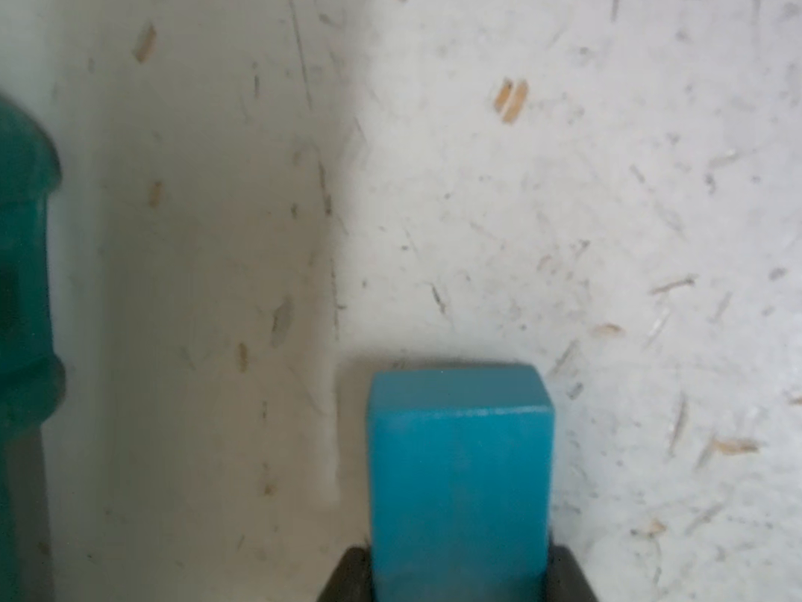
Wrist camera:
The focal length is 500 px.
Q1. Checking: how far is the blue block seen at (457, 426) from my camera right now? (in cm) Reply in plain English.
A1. 7.5 cm from the camera.

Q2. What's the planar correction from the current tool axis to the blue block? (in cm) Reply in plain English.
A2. 0.0 cm to the left and 3.7 cm up should do it.

